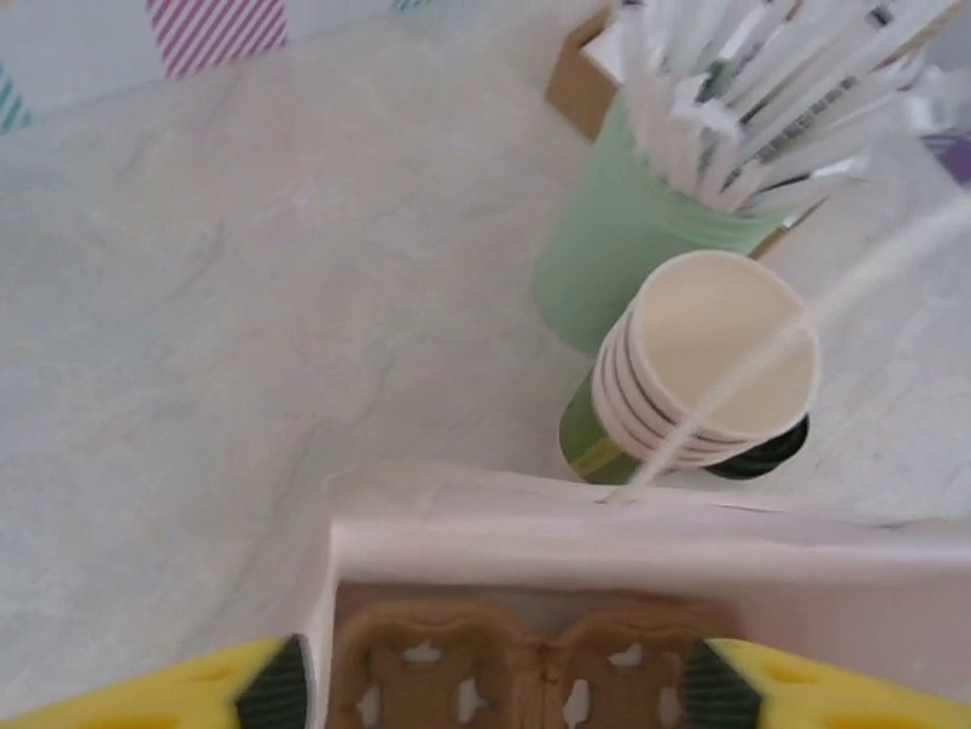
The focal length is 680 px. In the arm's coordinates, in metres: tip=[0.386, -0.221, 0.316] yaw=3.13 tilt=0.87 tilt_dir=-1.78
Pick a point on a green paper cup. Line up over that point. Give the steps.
Green paper cup: pixel (625, 224)
Spot straight below the gripper: (375, 692)
Offset right in the image: about 0.107 m
Offset up in the image: about 0.219 m
Image right, in the arm's axes = (cos(yaw), sin(yaw)) = (cos(3.13), sin(3.13)) = (-1.000, 0.012)
Image up, in the arm's axes = (-sin(yaw), cos(yaw)) = (-0.012, -1.000)
Move = offset right * image right + offset up * image up = 0.107 * (-1.000, 0.012) + 0.219 * (-0.012, -1.000) = (-0.110, -0.218) m
New position = tip + move = (0.386, -0.221) + (-0.110, -0.218) = (0.276, -0.439) m
Distance to move = sqrt((-0.110)^2 + (-0.218)^2) = 0.244 m
Lined up before the move (within 0.02 m)? 0.244 >= 0.02, so no
